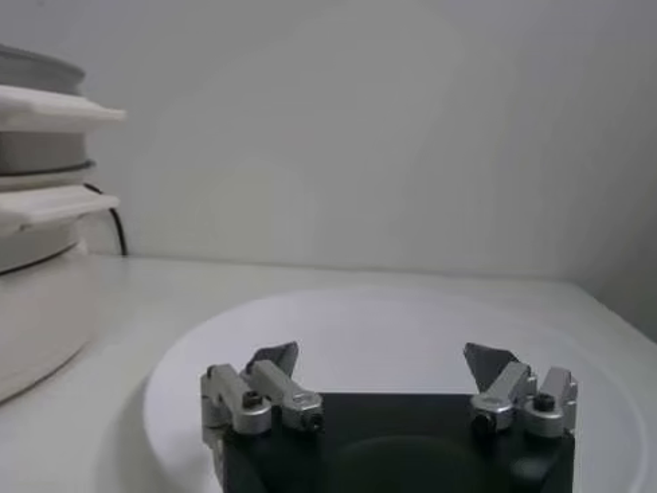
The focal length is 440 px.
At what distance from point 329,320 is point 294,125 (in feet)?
0.909

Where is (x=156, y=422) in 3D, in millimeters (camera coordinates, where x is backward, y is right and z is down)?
(-247, -94, 96)

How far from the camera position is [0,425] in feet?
0.926

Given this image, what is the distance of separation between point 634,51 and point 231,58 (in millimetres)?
488

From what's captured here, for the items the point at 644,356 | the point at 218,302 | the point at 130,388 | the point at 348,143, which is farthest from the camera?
the point at 348,143

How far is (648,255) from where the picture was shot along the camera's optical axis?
1.812 feet

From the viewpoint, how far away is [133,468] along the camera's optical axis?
0.813 feet

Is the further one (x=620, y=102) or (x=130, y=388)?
(x=620, y=102)

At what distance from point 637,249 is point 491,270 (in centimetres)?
19.4

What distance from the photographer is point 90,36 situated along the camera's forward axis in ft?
1.902

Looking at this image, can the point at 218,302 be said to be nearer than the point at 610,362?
No

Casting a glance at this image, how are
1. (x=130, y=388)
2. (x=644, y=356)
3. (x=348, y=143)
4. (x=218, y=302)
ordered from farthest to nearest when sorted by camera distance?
(x=348, y=143) → (x=218, y=302) → (x=644, y=356) → (x=130, y=388)

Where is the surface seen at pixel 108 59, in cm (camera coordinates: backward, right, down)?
(-58.4, -28.1, -23.9)

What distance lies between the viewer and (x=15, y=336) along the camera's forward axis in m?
0.295

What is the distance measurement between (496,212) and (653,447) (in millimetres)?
346

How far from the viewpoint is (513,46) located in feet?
1.668

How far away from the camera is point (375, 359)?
36.6cm

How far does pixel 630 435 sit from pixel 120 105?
641mm

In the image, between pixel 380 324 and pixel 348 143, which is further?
pixel 348 143

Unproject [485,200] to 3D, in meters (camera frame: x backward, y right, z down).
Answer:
(-0.560, 0.206, -0.060)

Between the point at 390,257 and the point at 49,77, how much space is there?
419 mm

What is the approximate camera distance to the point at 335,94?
21.73 inches

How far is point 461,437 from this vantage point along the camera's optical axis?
0.136m
